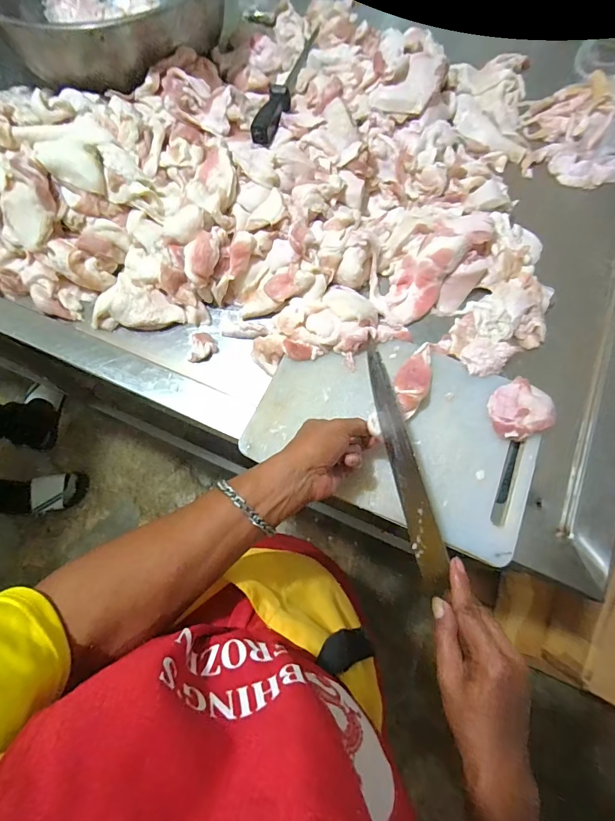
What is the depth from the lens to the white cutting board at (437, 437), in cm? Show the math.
Edge pixels: (272, 377), (530, 487)
Physical span across the line of sight ≈ 36.2 cm
Apparent span = √((530 - 272)² + (487 - 377)²) = 280 px
Focal length ≈ 400 px
Distance from the camera = focal length × physical span / apparent span = 400 × 36.2 / 280 = 51.7 cm
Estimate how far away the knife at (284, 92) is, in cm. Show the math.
Edge pixels: (318, 27), (255, 144)
Physical span across the line of sight ≈ 22.2 cm
Apparent span = √((318 - 255)² + (144 - 27)²) = 133 px
Distance from the camera = focal length × physical span / apparent span = 400 × 22.2 / 133 = 66.8 cm
